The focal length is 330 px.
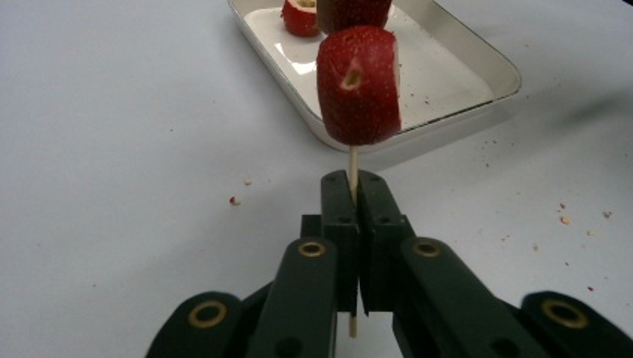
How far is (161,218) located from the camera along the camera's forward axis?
4.88 inches

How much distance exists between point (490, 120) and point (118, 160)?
0.202m

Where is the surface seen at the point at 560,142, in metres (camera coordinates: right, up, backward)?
(0.150, 0.023, -0.198)

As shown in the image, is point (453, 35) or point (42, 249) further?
point (453, 35)

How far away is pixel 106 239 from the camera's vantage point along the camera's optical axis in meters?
0.116

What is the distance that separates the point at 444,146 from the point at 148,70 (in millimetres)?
163

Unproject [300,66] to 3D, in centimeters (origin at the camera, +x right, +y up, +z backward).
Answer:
(-0.9, 6.6, -19.0)

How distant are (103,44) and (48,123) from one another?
0.061m

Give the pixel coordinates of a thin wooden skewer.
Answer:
(353,161)

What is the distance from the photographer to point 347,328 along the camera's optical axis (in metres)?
0.110

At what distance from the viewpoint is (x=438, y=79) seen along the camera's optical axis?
0.208 m

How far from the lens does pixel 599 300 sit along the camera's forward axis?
5.38 inches

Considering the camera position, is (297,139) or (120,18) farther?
(120,18)

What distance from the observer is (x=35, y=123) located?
13.8 centimetres

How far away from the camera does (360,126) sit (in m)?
0.082

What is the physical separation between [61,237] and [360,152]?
0.126 metres

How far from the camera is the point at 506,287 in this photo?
0.133m

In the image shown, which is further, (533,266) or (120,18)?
(120,18)
